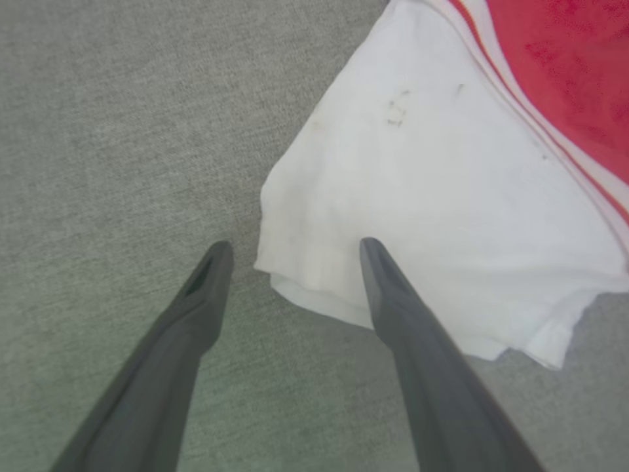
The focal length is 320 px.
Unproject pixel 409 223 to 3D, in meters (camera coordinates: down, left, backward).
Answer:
(-0.005, -0.036, -0.123)

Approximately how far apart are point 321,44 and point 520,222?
4.21 inches

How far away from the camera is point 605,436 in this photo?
0.404ft

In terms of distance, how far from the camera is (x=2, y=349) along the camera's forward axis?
109mm

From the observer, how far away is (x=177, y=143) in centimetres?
12.1

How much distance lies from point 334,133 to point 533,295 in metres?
0.095

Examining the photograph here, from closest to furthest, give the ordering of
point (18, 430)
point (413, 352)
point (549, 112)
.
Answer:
1. point (413, 352)
2. point (18, 430)
3. point (549, 112)

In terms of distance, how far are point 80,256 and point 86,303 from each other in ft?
0.055

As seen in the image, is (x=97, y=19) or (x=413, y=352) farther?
(x=97, y=19)

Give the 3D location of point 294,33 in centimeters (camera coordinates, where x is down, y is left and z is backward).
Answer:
(-8.4, 0.8, -13.1)

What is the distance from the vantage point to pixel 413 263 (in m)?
0.122

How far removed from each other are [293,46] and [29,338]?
148mm

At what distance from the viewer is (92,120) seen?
0.121m

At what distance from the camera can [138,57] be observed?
4.96 inches

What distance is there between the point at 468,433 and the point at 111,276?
0.117 metres

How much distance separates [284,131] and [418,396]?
9.9 centimetres

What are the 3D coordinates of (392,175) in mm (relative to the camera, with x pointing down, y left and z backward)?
(-23, -30, -124)

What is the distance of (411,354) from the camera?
0.070 m

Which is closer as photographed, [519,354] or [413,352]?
[413,352]

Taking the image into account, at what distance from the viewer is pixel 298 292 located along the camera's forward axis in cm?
11.5

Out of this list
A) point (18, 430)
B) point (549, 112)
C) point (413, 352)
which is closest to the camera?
point (413, 352)

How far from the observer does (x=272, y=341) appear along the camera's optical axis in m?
0.114

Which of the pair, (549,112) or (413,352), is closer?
(413,352)
